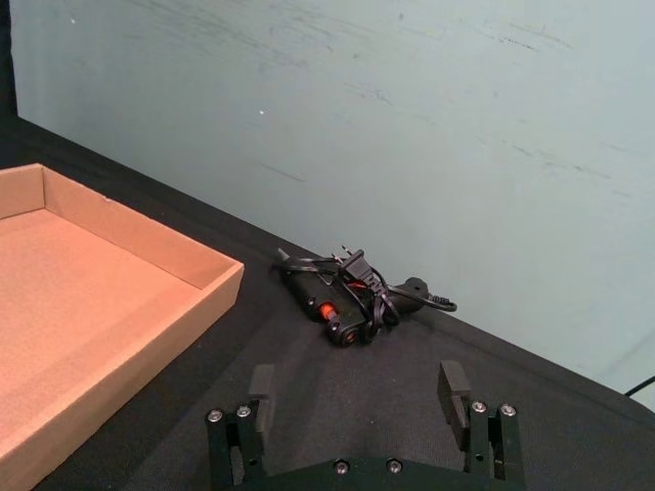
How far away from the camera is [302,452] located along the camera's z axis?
23.2 centimetres

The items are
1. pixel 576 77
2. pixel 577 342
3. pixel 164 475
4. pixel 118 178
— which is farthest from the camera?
pixel 577 342

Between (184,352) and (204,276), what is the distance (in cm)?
7.0

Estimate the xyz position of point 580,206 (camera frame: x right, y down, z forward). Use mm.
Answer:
(386, -61, 606)

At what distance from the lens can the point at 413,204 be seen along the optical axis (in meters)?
0.684

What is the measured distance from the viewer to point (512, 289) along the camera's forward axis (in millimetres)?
689

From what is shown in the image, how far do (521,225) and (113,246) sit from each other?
1.906ft

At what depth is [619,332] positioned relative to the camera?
0.660 m

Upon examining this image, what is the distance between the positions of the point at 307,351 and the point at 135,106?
27.03 inches

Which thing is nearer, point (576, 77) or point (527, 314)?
point (576, 77)

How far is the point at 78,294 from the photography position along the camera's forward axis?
27.8 cm

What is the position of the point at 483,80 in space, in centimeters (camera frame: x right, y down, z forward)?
(22.9, -24.2, 58.3)

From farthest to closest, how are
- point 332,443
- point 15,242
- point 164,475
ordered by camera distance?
point 15,242, point 332,443, point 164,475

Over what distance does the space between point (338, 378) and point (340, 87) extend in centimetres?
50.2

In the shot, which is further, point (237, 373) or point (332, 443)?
point (237, 373)

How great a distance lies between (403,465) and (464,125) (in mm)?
598

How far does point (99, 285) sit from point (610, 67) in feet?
2.140

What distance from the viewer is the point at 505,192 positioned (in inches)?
24.91

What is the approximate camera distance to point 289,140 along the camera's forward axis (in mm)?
708

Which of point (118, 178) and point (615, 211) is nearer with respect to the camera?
point (118, 178)

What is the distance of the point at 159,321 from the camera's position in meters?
0.281

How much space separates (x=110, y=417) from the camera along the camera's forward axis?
0.698 feet

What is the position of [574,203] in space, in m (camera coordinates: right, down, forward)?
(0.377, -0.066, 0.608)
